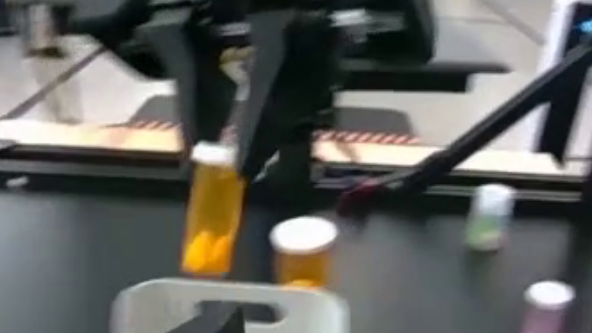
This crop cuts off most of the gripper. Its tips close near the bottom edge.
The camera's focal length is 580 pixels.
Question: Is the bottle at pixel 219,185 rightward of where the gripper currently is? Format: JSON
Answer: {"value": false}

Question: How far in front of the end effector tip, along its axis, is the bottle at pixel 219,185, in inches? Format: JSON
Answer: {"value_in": 6.5}

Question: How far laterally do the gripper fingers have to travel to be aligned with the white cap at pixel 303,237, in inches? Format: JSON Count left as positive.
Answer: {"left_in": 2.6}

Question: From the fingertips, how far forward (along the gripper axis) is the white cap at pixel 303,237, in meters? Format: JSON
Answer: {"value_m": 0.336}

